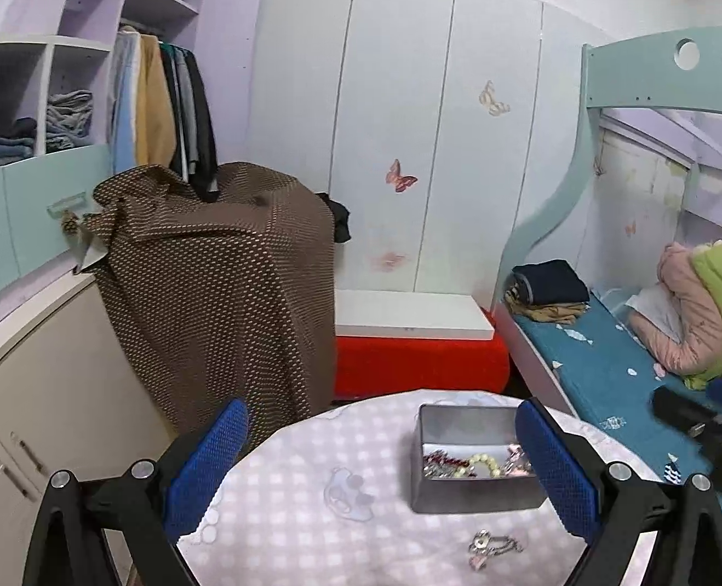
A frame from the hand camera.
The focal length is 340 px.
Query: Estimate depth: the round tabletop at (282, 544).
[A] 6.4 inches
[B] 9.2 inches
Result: [B]
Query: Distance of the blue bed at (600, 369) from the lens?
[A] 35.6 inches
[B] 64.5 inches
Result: [A]
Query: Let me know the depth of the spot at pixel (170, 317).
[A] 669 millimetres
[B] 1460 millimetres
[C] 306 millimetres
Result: [A]
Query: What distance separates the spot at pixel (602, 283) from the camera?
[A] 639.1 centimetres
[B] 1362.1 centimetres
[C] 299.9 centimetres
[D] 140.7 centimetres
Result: [D]
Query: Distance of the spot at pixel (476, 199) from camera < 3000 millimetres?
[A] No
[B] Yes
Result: [B]
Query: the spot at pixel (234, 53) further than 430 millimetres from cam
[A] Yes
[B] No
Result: [A]
